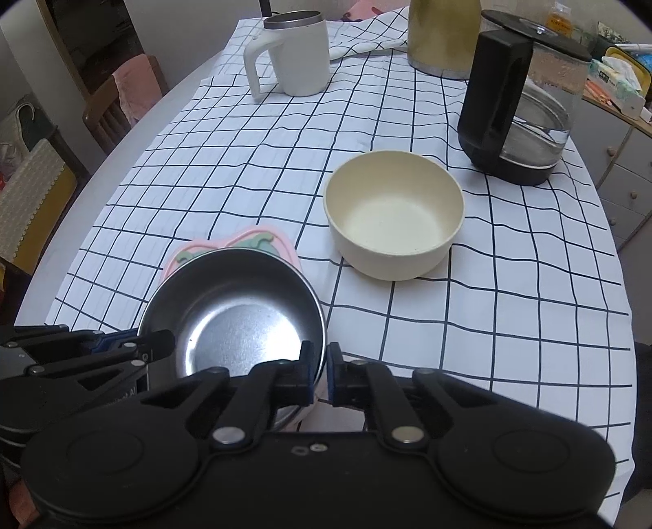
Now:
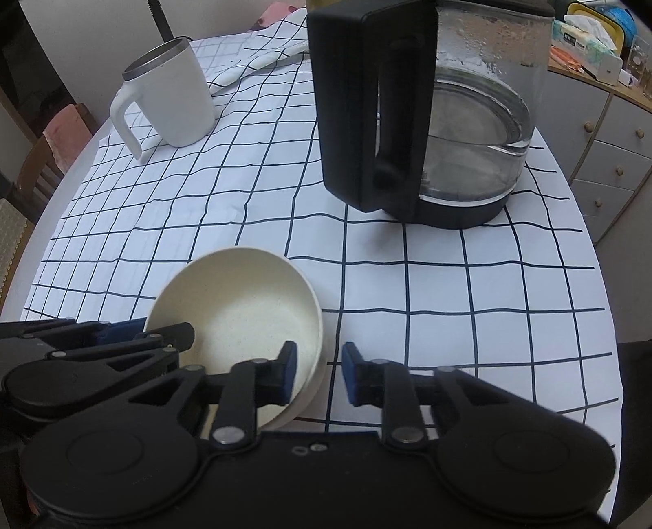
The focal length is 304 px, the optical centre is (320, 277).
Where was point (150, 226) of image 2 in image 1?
[279, 144]
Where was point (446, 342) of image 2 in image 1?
[517, 245]
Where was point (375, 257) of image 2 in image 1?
[469, 189]
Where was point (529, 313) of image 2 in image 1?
[565, 242]
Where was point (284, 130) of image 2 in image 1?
[391, 101]
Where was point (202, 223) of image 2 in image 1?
[333, 148]
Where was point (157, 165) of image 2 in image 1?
[273, 105]
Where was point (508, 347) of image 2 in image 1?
[555, 258]
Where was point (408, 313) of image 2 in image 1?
[493, 224]
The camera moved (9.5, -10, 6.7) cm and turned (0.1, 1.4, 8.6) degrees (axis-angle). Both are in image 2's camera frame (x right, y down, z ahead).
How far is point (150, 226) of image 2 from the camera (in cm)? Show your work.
Same point in image 1: (279, 144)
Lens distortion: too large to triangulate
Depth by eye ~ 28.0 cm
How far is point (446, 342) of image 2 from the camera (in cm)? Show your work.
Same point in image 1: (517, 245)
Lens distortion: too large to triangulate
Depth by eye ~ 18.3 cm
